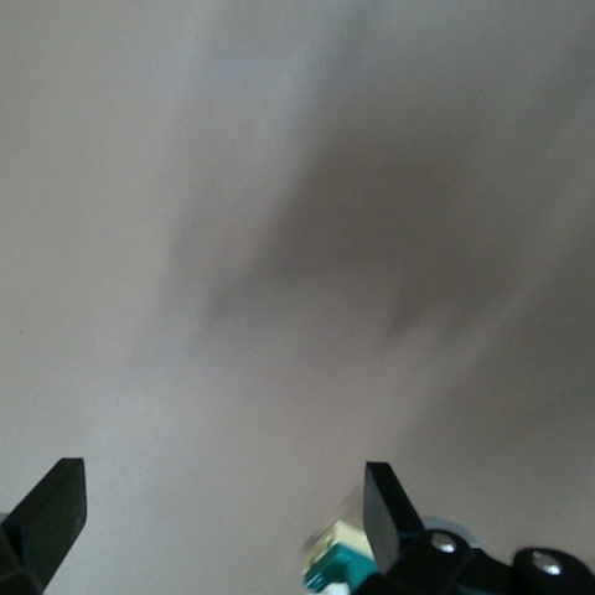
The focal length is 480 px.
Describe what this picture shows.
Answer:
Two black gripper fingers reach in from the bottom edge over a plain greyish surface with soft shadows, and a small teal, cream and white object is partly visible beside the right finger.
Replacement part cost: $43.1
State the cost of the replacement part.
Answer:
The replacement part costs $43.1.
For the TCP to reach the point at [343, 564], what translation is needed in the TCP frame? In meters, please.
Answer:
0.063 right; 0.117 down; 0.114 forward
